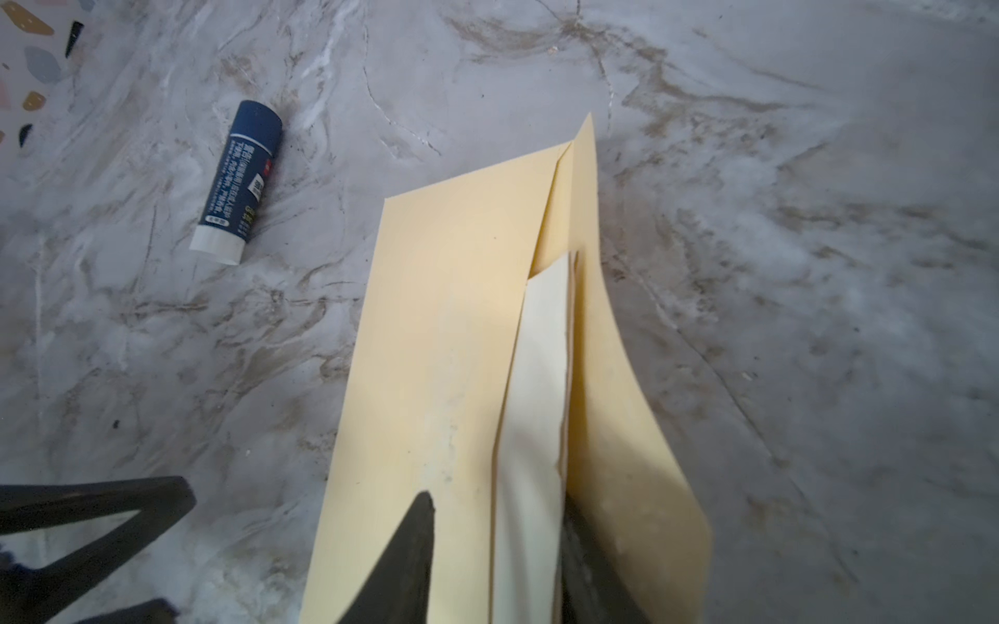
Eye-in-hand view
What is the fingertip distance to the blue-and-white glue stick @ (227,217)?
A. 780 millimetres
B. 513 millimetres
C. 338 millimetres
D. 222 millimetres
D. 222 millimetres
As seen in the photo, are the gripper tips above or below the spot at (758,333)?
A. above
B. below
B. below
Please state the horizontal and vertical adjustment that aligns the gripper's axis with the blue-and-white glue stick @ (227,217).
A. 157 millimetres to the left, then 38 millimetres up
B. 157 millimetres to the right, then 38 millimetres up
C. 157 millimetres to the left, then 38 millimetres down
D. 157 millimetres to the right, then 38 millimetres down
A. 157 millimetres to the left, then 38 millimetres up
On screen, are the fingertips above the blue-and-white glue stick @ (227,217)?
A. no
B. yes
A. no
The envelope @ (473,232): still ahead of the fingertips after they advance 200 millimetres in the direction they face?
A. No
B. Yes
A. No
